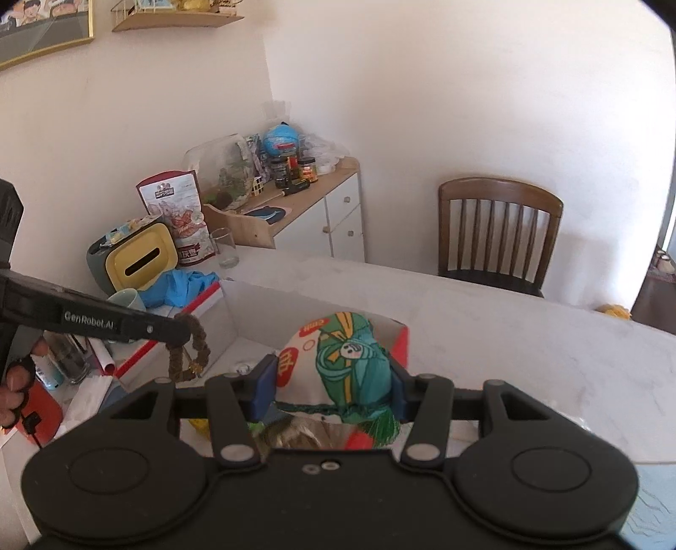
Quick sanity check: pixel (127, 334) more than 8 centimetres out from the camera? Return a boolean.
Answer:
True
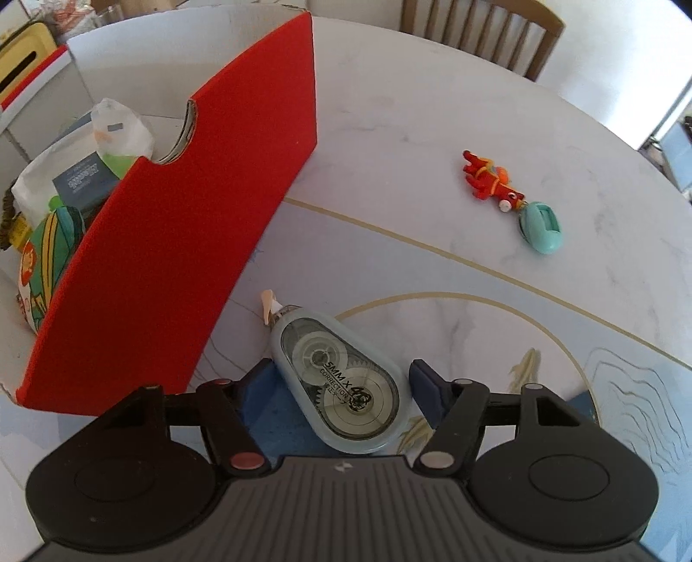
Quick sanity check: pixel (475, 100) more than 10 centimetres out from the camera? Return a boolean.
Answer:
True
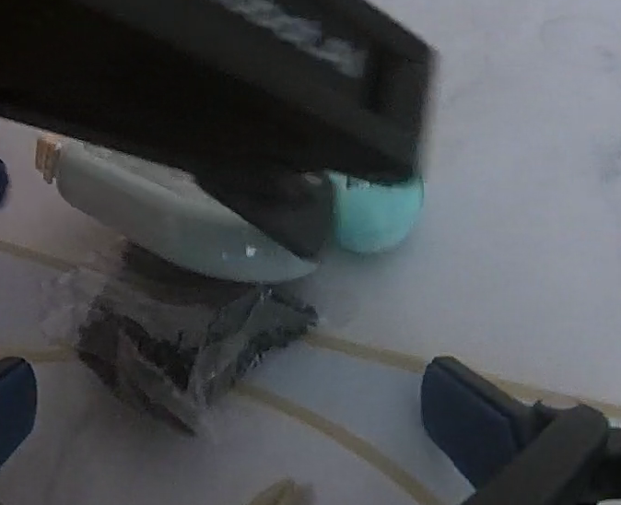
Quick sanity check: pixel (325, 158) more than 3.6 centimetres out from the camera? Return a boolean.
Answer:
True
